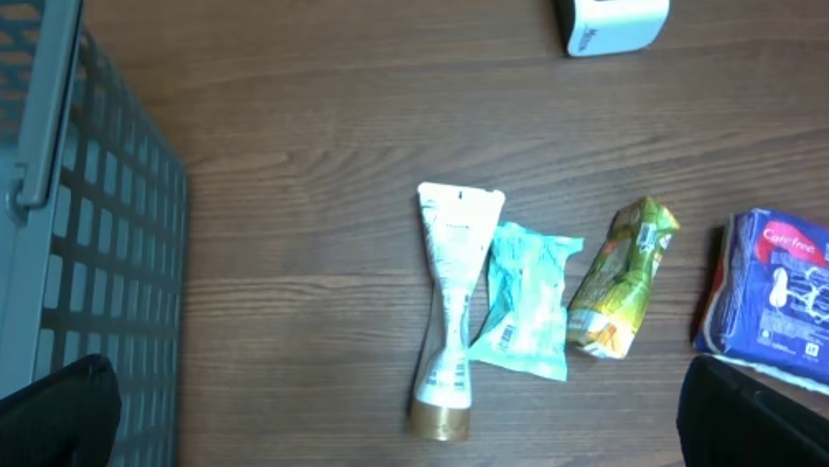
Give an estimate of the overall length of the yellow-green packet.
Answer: 135mm
